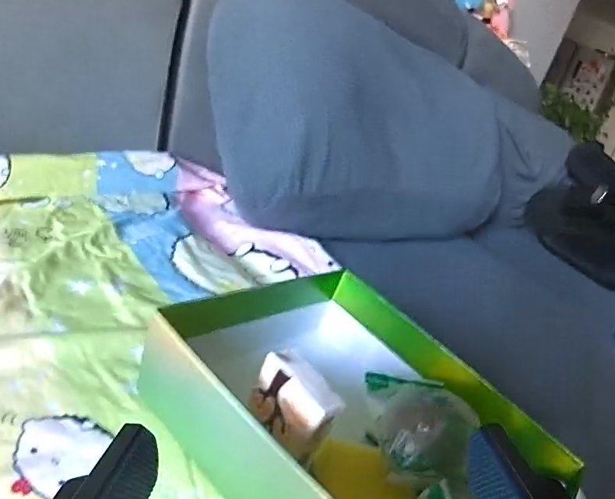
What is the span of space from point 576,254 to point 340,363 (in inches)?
43.51

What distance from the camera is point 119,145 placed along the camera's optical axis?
0.605 meters

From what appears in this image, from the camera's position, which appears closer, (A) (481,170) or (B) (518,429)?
(B) (518,429)

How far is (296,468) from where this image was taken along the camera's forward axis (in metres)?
0.210

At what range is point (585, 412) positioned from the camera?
1.757ft

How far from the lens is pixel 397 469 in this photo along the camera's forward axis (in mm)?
245

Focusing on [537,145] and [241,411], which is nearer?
[241,411]

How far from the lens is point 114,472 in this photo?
0.086m

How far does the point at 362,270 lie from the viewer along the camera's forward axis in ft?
2.085

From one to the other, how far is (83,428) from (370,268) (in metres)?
0.452

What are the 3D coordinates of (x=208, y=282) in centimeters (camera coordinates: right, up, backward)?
(-9.7, -3.1, -46.3)

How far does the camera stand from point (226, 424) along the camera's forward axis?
0.240 metres

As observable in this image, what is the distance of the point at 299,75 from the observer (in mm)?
558

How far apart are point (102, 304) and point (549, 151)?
135.3 centimetres

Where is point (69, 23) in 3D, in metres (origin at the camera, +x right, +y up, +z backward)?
(-0.292, 0.288, -0.497)

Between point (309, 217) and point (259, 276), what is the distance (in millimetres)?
110

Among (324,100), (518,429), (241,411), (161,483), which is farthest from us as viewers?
(324,100)

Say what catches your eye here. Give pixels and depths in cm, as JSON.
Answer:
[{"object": "small beige packet", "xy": [289, 401], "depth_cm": 26.6}, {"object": "green box", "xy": [240, 469], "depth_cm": 23.9}]
